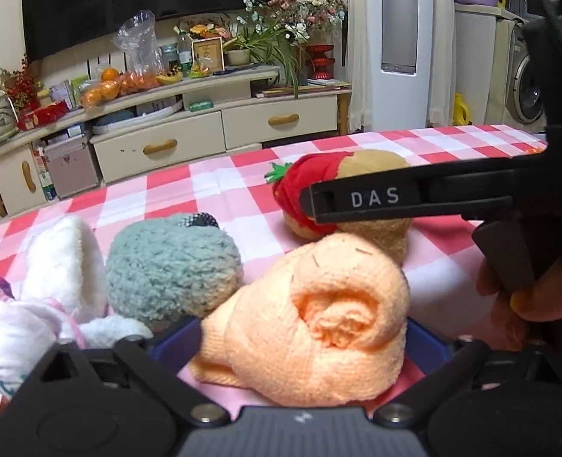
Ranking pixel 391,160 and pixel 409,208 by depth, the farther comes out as pixel 391,160.
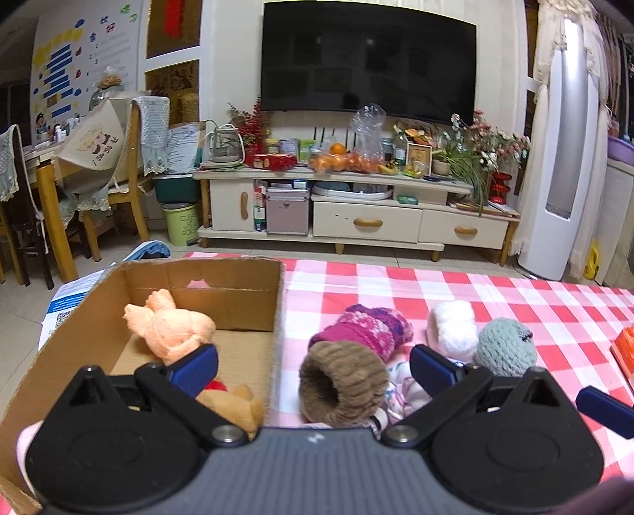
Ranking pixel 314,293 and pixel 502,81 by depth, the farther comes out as pixel 502,81.
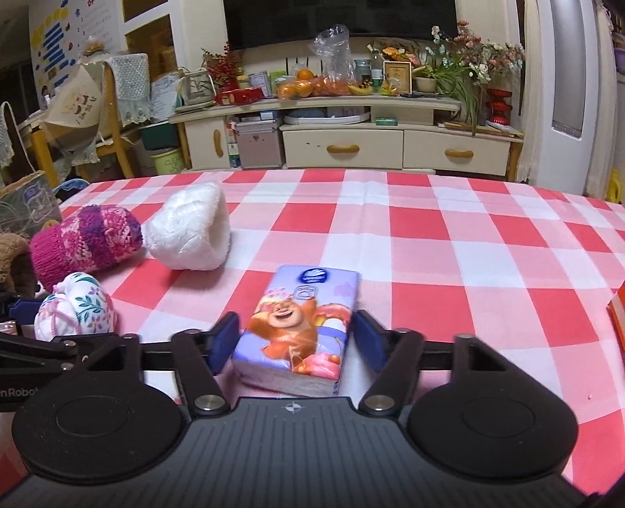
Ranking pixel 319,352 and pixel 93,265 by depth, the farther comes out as pixel 93,265.
